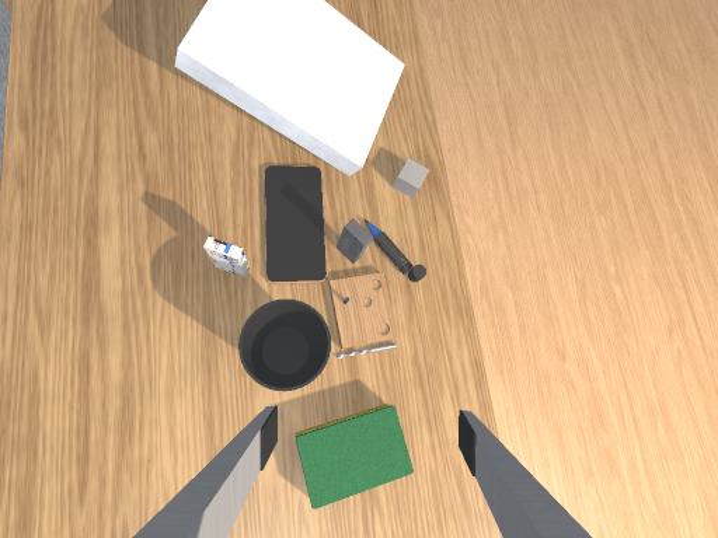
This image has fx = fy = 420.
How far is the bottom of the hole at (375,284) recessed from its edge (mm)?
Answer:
Approximately 4 millimeters.
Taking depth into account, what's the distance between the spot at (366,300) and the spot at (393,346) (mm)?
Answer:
Approximately 66 millimeters.
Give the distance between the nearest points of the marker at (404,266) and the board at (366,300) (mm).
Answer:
Approximately 20 millimeters.
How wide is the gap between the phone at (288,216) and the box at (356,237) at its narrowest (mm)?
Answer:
Approximately 13 millimeters.
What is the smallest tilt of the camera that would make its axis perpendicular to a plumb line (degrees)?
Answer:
Approximately 73 degrees.
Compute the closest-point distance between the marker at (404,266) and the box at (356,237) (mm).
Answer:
Approximately 26 millimeters.
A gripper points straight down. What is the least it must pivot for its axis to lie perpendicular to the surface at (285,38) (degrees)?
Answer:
Approximately 20 degrees.
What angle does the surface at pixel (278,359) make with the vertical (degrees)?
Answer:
Approximately 90 degrees.
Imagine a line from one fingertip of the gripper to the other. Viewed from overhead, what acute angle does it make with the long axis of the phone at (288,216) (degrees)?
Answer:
Approximately 85 degrees.
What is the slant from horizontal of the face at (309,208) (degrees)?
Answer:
Approximately 0 degrees.
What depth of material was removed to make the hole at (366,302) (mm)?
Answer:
Approximately 3 millimeters.
